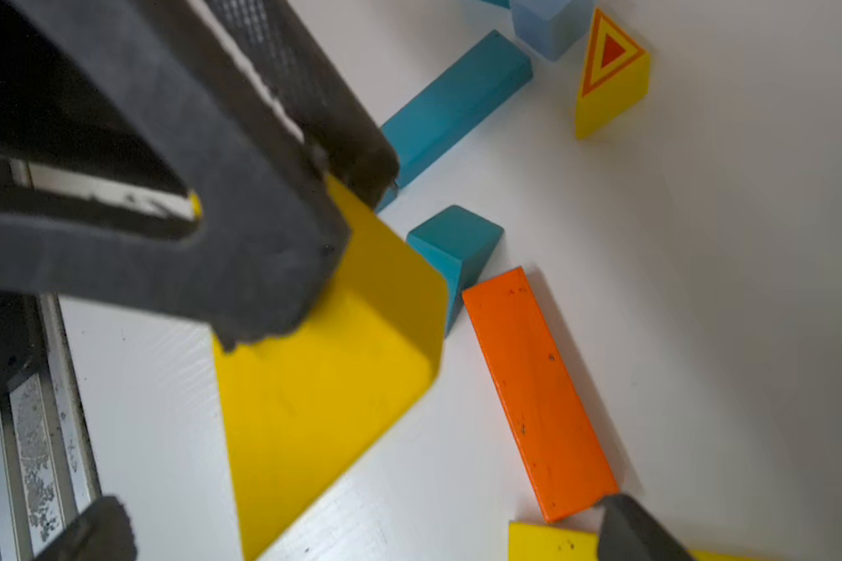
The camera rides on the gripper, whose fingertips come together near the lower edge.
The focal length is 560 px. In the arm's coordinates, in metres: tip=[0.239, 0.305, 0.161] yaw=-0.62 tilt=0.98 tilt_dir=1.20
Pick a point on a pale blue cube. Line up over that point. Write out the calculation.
Pale blue cube: pixel (553, 5)
Spot straight below the gripper: (355, 533)
Offset right in the image ≈ 0.058 m
Offset up in the image ≈ 0.213 m
Image right, in the arm's axes = (cos(yaw), sin(yaw)) = (cos(-0.62), sin(-0.62)) = (0.814, -0.581)
Image up, in the arm's axes = (-sin(yaw), cos(yaw)) = (0.581, 0.814)
Move = offset right · image right + offset up · image up = 0.058 · (0.814, -0.581) + 0.213 · (0.581, 0.814) = (0.171, 0.140) m
Target = tip + move = (0.239, 0.305) + (0.171, 0.140) = (0.410, 0.445) m
Distance to move = √(0.171² + 0.140²) = 0.221 m
Lined up already (within 0.02 m)? 0.221 ≥ 0.02, so no
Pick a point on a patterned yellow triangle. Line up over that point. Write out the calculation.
Patterned yellow triangle: pixel (610, 70)
Spot straight below the gripper: (355, 533)
Offset right in the image ≈ 0.076 m
Offset up in the image ≈ 0.171 m
Image right, in the arm's axes = (cos(yaw), sin(yaw)) = (cos(-0.62), sin(-0.62)) = (0.814, -0.581)
Image up, in the arm's axes = (-sin(yaw), cos(yaw)) = (0.581, 0.814)
Move = offset right · image right + offset up · image up = 0.076 · (0.814, -0.581) + 0.171 · (0.581, 0.814) = (0.161, 0.095) m
Target = tip + move = (0.239, 0.305) + (0.161, 0.095) = (0.400, 0.400) m
Distance to move = √(0.161² + 0.095²) = 0.187 m
Lined up already (within 0.02 m)? 0.187 ≥ 0.02, so no
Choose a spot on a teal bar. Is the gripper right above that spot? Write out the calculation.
Teal bar: pixel (455, 106)
Spot straight below the gripper: (355, 533)
Offset right in the image ≈ 0.004 m
Offset up in the image ≈ 0.180 m
Image right, in the arm's axes = (cos(yaw), sin(yaw)) = (cos(-0.62), sin(-0.62)) = (0.814, -0.581)
Image up, in the arm's axes = (-sin(yaw), cos(yaw)) = (0.581, 0.814)
Move = offset right · image right + offset up · image up = 0.004 · (0.814, -0.581) + 0.180 · (0.581, 0.814) = (0.108, 0.144) m
Target = tip + move = (0.239, 0.305) + (0.108, 0.144) = (0.347, 0.449) m
Distance to move = √(0.108² + 0.144²) = 0.180 m
Lined up (within 0.02 m)? 0.180 ≥ 0.02, so no
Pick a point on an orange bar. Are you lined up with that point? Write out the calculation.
Orange bar: pixel (537, 388)
Spot straight below the gripper: (355, 533)
Offset right in the image ≈ 0.027 m
Offset up in the image ≈ 0.048 m
Image right, in the arm's axes = (cos(yaw), sin(yaw)) = (cos(-0.62), sin(-0.62)) = (0.814, -0.581)
Image up, in the arm's axes = (-sin(yaw), cos(yaw)) = (0.581, 0.814)
Move = offset right · image right + offset up · image up = 0.027 · (0.814, -0.581) + 0.048 · (0.581, 0.814) = (0.050, 0.023) m
Target = tip + move = (0.239, 0.305) + (0.050, 0.023) = (0.289, 0.328) m
Distance to move = √(0.050² + 0.023²) = 0.055 m
Lined up (within 0.02 m)? 0.055 ≥ 0.02, so no
